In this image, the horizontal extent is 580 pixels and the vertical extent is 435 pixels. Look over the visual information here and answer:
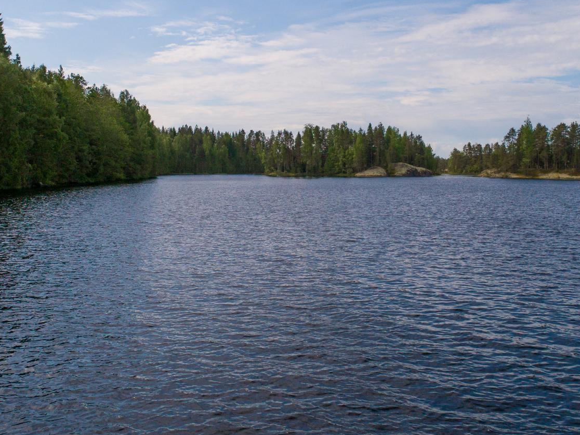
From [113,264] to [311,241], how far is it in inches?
726

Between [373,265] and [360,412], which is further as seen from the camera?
[373,265]

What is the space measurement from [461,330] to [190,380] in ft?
40.3

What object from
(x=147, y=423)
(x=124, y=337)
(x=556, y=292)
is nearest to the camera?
(x=147, y=423)

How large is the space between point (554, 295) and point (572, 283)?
376 centimetres

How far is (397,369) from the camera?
58.1 feet

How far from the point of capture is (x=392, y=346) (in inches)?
777

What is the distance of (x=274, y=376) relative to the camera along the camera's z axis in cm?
1691

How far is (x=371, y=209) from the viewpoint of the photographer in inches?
3120

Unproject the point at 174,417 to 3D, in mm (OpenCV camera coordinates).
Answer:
(-3391, 5861, 14165)

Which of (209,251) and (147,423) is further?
(209,251)

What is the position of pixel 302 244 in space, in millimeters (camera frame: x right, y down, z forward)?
(1122, 2431, 43229)

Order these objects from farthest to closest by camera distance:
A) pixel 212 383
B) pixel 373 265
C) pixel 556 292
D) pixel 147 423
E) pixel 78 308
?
pixel 373 265 → pixel 556 292 → pixel 78 308 → pixel 212 383 → pixel 147 423

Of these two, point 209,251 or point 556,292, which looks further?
point 209,251

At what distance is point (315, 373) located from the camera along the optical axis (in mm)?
17182

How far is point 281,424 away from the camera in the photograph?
13.9 metres

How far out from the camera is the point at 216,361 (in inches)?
709

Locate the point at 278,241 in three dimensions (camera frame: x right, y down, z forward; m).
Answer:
(-1.07, 2.23, 44.83)

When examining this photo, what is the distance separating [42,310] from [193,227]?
3019 centimetres

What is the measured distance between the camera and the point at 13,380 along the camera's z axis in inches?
642

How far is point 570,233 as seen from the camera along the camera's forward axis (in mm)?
51273

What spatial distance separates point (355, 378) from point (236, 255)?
21834mm

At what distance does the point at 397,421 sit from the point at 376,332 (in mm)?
6933
